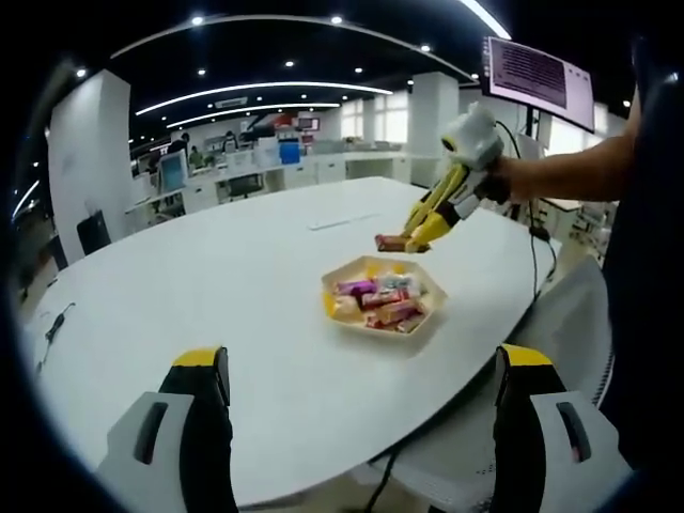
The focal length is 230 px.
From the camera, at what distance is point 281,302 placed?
394 millimetres

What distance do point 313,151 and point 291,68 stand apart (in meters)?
2.13

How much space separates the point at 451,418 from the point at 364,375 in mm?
130

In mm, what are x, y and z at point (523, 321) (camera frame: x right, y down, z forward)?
(322, 129, 339)

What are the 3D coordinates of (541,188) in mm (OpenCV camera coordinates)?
(256, -92, 227)

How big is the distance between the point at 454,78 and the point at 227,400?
17.654ft

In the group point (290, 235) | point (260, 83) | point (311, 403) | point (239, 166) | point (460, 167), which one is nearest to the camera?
point (311, 403)

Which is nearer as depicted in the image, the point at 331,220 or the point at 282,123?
the point at 331,220

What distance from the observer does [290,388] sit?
24.5 cm

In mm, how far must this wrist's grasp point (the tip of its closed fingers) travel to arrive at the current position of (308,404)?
177

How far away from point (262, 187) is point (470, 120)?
3480mm

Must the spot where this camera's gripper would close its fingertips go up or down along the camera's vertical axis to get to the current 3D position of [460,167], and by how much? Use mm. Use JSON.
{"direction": "up", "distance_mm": 169}

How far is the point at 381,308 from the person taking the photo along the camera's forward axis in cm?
35.8

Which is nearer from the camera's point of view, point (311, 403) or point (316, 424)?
point (316, 424)

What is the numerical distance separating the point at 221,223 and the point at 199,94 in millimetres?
5034

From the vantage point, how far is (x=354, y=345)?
12.38 inches

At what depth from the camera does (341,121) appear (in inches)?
226.60

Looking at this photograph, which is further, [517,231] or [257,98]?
[257,98]

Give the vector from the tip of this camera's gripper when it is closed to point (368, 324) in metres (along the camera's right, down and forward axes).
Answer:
(0.018, 0.052, 0.197)

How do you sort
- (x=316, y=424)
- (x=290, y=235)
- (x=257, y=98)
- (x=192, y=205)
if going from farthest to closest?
1. (x=257, y=98)
2. (x=192, y=205)
3. (x=290, y=235)
4. (x=316, y=424)

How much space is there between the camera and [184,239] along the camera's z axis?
2.118 feet

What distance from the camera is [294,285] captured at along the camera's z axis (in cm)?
44.1

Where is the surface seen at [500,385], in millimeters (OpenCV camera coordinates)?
(66, 60, 75)

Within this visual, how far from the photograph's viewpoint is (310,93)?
17.147 ft

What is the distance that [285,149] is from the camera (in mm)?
2381

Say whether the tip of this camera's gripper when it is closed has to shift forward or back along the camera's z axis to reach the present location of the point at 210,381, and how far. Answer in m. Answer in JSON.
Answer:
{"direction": "back", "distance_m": 0.059}

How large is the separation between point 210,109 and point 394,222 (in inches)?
271.53
